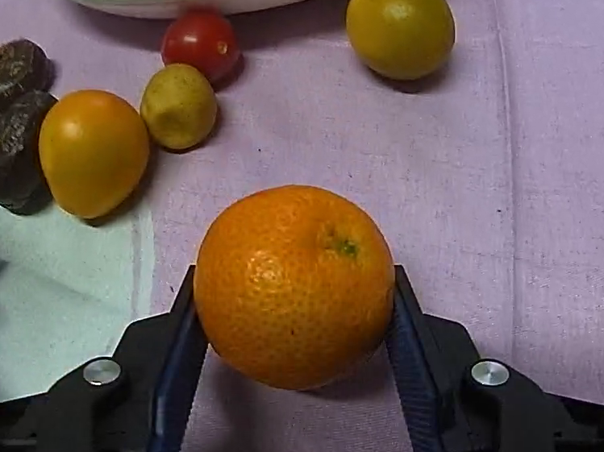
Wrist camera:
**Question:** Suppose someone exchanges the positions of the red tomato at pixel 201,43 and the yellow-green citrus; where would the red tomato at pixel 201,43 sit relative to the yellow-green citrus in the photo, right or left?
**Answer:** right

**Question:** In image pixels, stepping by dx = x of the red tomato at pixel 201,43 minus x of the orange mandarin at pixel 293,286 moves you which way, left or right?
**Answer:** left

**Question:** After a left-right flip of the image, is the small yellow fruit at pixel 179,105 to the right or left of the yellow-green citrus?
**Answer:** right

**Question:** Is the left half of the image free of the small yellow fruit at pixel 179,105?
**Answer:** no

